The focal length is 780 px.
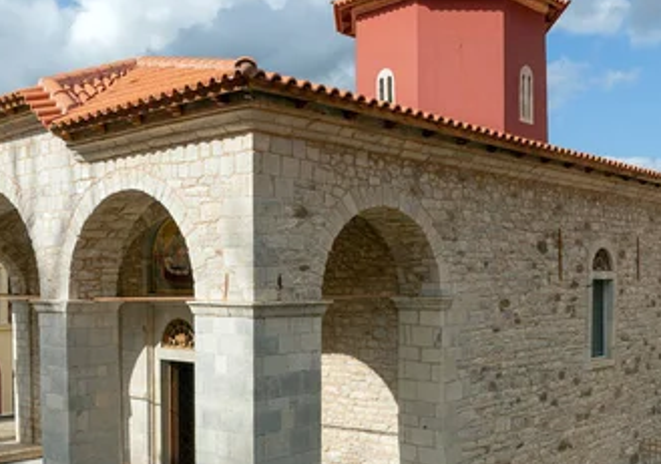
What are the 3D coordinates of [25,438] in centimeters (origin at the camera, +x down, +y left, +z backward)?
(430, 628, -1641)

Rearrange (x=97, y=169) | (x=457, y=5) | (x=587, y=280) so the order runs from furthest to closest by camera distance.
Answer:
(x=457, y=5)
(x=587, y=280)
(x=97, y=169)

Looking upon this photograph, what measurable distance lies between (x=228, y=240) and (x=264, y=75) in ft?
5.11

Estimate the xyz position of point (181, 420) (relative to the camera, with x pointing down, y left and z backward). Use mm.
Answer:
(3165, 2472, -13072)

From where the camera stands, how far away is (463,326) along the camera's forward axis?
927cm

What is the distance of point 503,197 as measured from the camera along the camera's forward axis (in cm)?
1001

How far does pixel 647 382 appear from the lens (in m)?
13.0

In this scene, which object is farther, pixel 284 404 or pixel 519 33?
pixel 519 33

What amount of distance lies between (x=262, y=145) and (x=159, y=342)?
6.74 m

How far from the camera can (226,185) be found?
741 centimetres

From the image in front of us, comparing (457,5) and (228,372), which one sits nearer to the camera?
(228,372)

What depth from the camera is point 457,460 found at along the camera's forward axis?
9.07m

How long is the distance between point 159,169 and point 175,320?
16.7 feet

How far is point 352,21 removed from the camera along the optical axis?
1482 cm

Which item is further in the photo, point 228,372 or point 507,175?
point 507,175

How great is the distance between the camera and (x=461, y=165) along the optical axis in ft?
30.6

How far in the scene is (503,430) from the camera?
9794mm

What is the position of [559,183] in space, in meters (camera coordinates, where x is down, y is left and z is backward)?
(-0.69, -3.28, -10.99)

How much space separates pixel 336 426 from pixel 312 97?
495cm

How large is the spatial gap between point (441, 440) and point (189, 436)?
5564mm

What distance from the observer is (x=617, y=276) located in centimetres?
1226

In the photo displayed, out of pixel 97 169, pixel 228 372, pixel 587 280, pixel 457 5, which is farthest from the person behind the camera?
pixel 457 5

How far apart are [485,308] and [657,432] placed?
5913 millimetres
